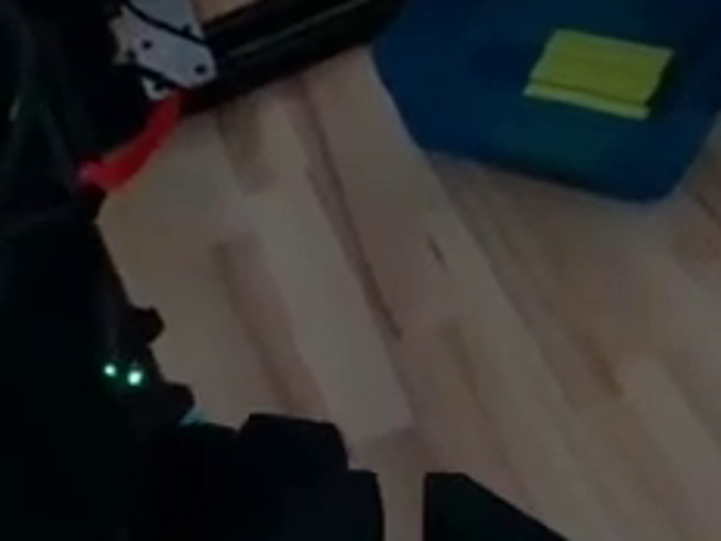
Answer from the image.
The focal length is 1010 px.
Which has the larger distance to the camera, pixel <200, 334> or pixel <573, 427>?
pixel <200, 334>
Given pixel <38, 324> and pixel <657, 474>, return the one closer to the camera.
pixel <38, 324>
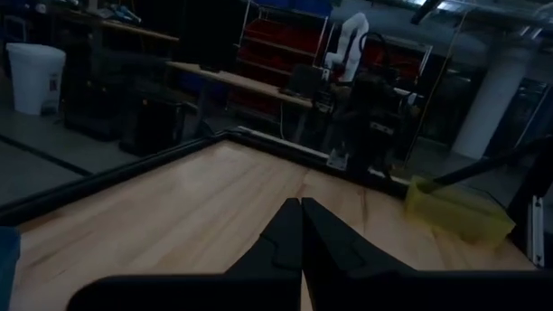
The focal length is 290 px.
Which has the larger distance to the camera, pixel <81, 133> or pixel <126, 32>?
pixel <126, 32>
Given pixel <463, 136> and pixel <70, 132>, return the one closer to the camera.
pixel <70, 132>
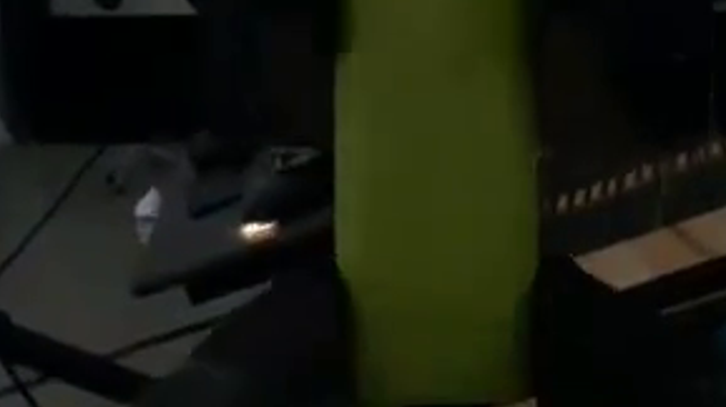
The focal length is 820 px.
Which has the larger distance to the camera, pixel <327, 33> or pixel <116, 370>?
pixel <116, 370>
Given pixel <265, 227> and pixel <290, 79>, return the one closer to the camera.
pixel <290, 79>
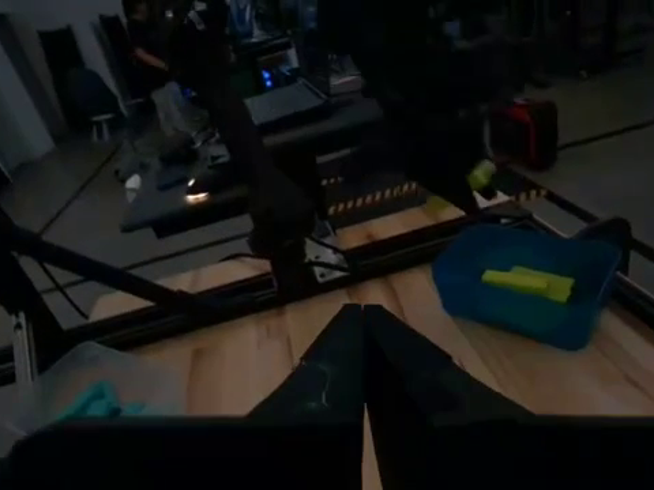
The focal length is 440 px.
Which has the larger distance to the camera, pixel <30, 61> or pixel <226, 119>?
pixel <30, 61>
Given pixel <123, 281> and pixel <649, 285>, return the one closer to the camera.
pixel <123, 281>
